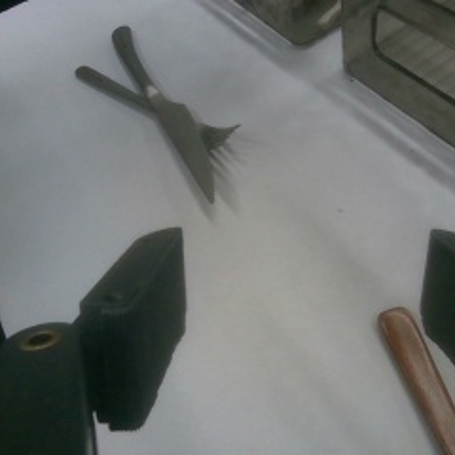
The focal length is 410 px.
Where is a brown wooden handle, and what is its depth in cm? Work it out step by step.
Pixel: (423, 380)
Edge pixels: (412, 391), (441, 377)
Apparent span = √((441 - 412)² + (391 - 377)²) = 32 px
Physical span ≈ 1.4 cm
Depth = focal length × physical span / apparent span = 410 × 1.4 / 32 = 17.9 cm
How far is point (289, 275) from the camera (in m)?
0.217
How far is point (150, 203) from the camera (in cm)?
25.8
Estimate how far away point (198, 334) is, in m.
0.208
